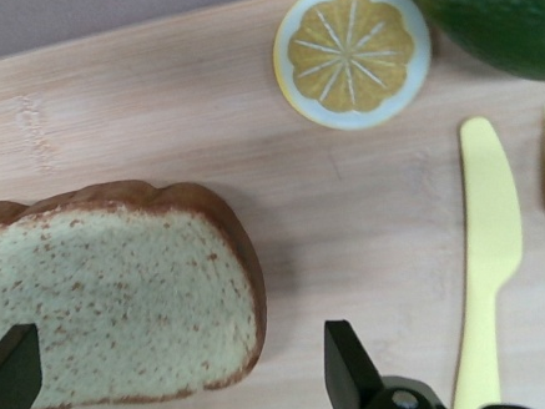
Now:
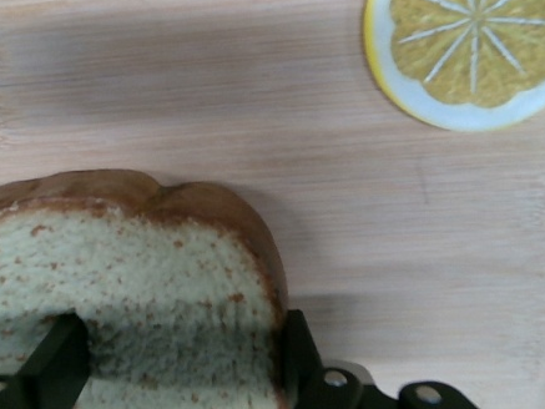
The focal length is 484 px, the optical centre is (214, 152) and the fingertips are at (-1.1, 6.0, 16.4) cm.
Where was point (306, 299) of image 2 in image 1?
[270, 255]
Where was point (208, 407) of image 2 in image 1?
[206, 333]
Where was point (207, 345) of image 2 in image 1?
[199, 291]
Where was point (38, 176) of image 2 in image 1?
[74, 189]
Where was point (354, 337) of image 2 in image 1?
[311, 279]
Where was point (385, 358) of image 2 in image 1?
[335, 293]
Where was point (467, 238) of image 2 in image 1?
[374, 201]
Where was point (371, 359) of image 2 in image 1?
[324, 294]
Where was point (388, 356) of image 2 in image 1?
[336, 291]
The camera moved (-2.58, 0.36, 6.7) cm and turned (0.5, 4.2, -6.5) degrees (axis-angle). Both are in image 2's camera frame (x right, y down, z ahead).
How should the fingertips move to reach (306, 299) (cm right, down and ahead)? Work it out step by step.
In image 1: (270, 255)
Lens distortion: small
Without the rotation = (270, 255) rotated by (-0.5, -4.2, 6.5) degrees = (222, 263)
Disparity in x = 222 - 306 = -84 px
Pixels from centre = 222 - 214 = 8 px
Depth = (focal length × move right - pixels from centre × move ahead) / disparity = (484 × (-2.58) - 8 × 6.7) / (-84) = (-1248.72 - 53.6) / (-84) = -1302.32 / (-84) = 15.5 cm
Right of the camera = (x - centre x) × depth / focal length = (306 - 214) × 15.5 / 484 = 2.9 cm
Down from the camera = (y - centre y) × depth / focal length = (299 - 152) × 15.5 / 484 = 4.7 cm
Offset = (right, down, depth) - fingertips = (2.9, 4.7, 15.5) - (-1.1, 6.0, 16.4) = (4.0, -1.3, -0.9) cm
Between the fingers? maybe
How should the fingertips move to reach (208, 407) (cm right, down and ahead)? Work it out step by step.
In image 1: (206, 333)
Lens distortion: small
Without the rotation = (206, 333) rotated by (-0.5, -4.2, 6.5) degrees = (149, 335)
Disparity in y = 335 - 407 = -72 px
Pixels from centre = 335 - 152 = 183 px
Depth = (focal length × move down - pixels from centre × move ahead) / disparity = (484 × 0.36 - 183 × 6.7) / (-72) = (174.24 - 1226.1) / (-72) = -1051.86 / (-72) = 14.6 cm
Right of the camera = (x - centre x) × depth / focal length = (208 - 214) × 14.6 / 484 = -0.2 cm
Down from the camera = (y - centre y) × depth / focal length = (407 - 152) × 14.6 / 484 = 7.7 cm
Offset = (right, down, depth) - fingertips = (-0.2, 7.7, 14.6) - (-1.1, 6.0, 16.4) = (0.9, 1.7, -1.8) cm
Between the fingers? maybe
